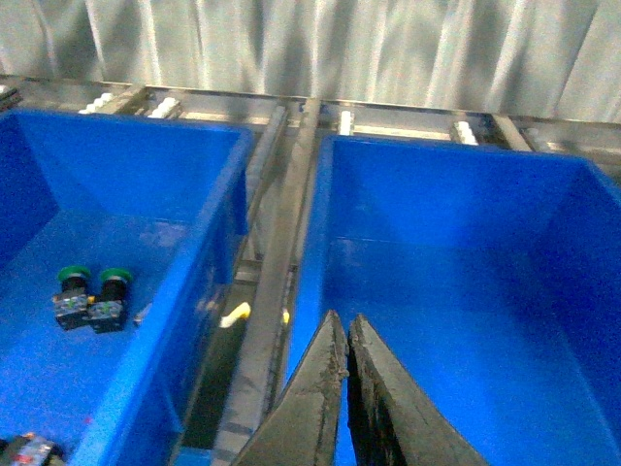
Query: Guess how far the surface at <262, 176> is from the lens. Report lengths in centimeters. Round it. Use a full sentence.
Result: The distance from the camera to the surface at <262, 176> is 68 cm.
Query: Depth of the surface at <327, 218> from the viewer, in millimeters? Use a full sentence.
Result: The surface at <327, 218> has a depth from the camera of 408 mm.
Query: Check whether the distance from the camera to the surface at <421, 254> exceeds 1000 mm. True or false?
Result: false
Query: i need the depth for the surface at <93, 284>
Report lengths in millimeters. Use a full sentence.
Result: Along the camera's viewing axis, the surface at <93, 284> is 497 mm out.
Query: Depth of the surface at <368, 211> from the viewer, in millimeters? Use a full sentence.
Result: Measured from the camera, the surface at <368, 211> is 582 mm away.
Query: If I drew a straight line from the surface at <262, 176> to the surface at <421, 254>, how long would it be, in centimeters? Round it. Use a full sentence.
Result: Measured in 3D, the distance from the surface at <262, 176> to the surface at <421, 254> is 30 cm.
